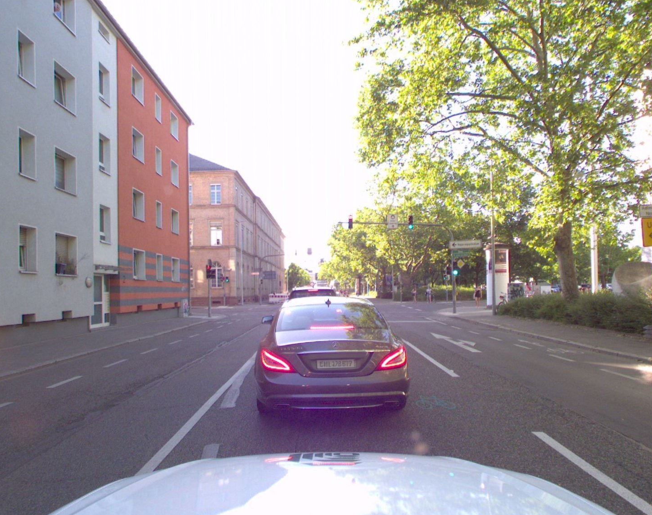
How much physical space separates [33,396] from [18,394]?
0.43 m

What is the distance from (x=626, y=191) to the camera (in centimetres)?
1719

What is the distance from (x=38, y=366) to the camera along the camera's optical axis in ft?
30.5

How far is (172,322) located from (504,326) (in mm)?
15007

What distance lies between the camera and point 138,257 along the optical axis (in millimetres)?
20745

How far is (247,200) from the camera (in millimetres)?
52308

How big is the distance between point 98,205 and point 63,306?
4525mm

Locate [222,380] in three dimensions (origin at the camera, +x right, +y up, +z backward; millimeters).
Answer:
(-1826, -2117, -7490)

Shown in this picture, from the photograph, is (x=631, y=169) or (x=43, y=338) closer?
(x=43, y=338)

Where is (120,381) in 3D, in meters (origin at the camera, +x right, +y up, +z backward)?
(-3.72, -2.21, -7.69)

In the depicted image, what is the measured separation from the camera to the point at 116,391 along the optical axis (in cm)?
693

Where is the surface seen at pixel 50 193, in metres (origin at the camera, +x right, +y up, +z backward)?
(-8.68, 1.95, -13.75)

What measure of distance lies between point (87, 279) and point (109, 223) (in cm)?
303

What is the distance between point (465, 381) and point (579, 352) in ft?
17.0

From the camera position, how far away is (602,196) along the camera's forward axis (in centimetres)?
2116

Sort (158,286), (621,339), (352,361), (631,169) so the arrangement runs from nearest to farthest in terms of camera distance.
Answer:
(352,361)
(621,339)
(631,169)
(158,286)

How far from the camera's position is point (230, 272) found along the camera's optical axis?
44415 mm

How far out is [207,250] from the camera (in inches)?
1754

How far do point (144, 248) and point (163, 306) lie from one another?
11.7 feet

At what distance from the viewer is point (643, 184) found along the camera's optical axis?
56.2ft

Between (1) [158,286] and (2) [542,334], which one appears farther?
(1) [158,286]

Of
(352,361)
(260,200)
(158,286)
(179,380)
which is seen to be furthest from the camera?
(260,200)

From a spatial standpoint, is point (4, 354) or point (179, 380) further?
point (4, 354)
